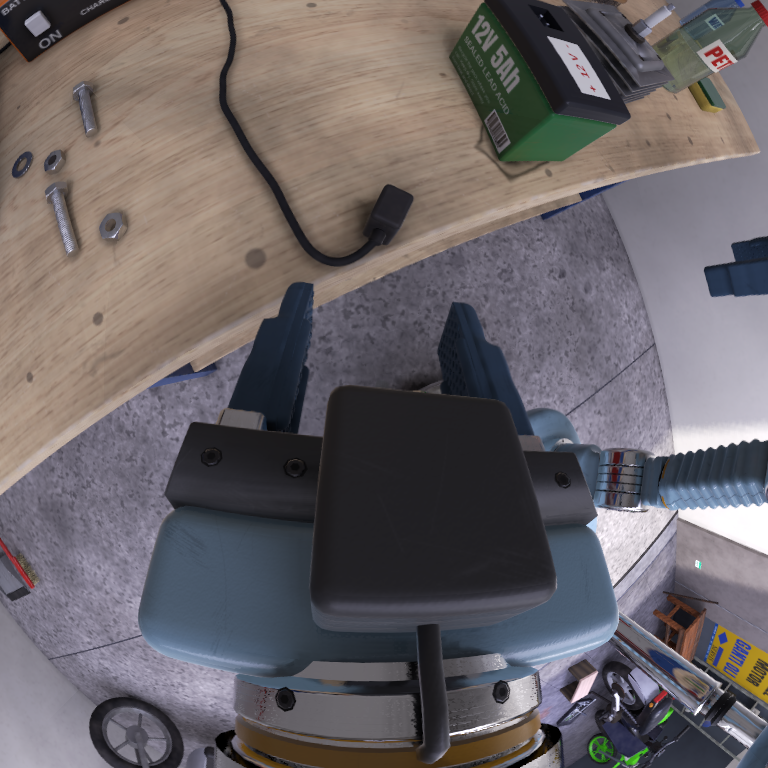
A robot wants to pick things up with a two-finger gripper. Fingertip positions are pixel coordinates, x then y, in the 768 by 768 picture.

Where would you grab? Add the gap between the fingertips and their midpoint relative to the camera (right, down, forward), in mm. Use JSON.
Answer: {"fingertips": [[50, 232], [84, 208]], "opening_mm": 32, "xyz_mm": [-212, -109, 154]}

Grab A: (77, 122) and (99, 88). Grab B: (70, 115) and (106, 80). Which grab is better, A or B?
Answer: B

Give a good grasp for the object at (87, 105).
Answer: [[72, 124], [105, 99]]

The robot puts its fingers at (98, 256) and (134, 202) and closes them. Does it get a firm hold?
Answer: Yes

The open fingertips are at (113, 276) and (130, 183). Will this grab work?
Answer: Yes

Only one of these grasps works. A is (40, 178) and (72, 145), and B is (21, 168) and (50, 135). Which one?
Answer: A

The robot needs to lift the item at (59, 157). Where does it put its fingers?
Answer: [[40, 186], [74, 141]]

